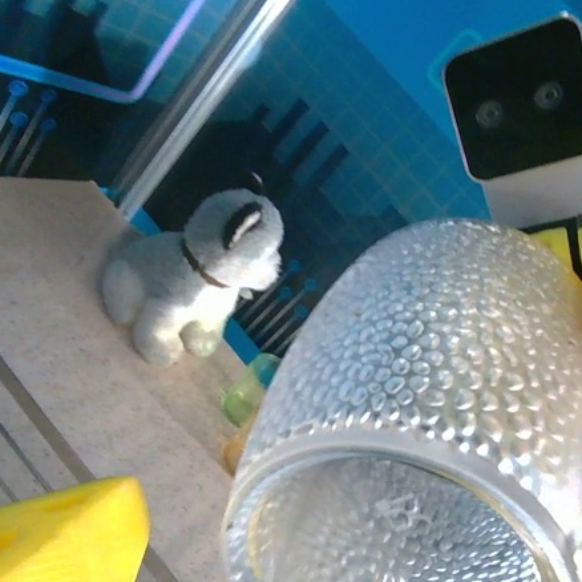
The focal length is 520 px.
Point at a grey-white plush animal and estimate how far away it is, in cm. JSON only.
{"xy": [193, 279], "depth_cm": 57.9}
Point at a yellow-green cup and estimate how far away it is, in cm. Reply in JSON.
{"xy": [249, 388], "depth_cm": 64.9}
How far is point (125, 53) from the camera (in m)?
0.61
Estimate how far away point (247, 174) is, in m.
0.76
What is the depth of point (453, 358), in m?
0.07
